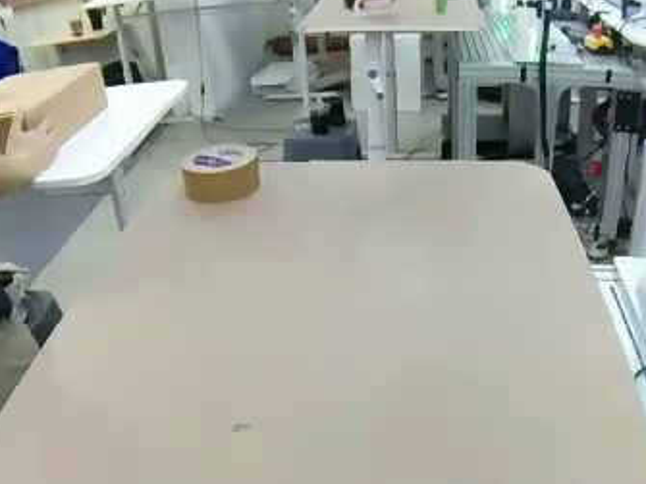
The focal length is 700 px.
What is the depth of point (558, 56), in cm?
208.3
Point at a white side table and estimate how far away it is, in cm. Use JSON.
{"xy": [110, 141], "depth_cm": 129.2}
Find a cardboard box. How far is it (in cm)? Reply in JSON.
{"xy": [45, 101], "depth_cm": 123.3}
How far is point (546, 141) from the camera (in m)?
2.238
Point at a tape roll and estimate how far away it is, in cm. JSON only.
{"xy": [220, 172], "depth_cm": 95.3}
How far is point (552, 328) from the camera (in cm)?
67.3
